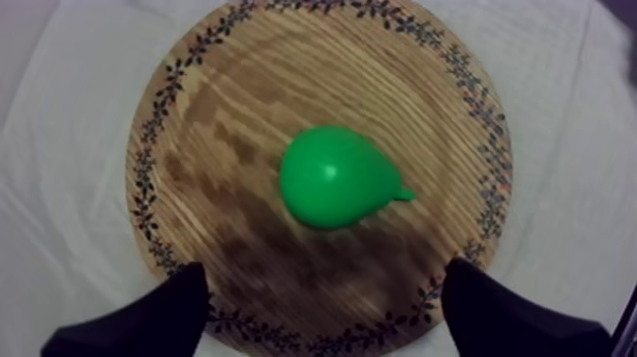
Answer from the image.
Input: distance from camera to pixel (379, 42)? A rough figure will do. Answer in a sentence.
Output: The depth is 11 inches.
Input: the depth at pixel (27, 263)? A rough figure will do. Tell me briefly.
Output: Approximately 14 inches.
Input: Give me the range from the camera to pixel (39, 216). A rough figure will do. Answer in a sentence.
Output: It's 14 inches away.
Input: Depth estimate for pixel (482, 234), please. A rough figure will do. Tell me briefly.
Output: Approximately 11 inches.
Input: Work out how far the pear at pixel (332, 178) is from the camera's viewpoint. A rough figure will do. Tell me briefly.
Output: 9 inches or so.
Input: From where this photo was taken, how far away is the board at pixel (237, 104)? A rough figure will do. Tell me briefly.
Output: Depth: 12 inches.
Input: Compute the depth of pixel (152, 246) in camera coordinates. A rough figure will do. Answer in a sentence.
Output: I'd say 12 inches.
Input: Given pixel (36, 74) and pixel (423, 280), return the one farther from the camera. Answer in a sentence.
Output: Pixel (36, 74) is more distant.
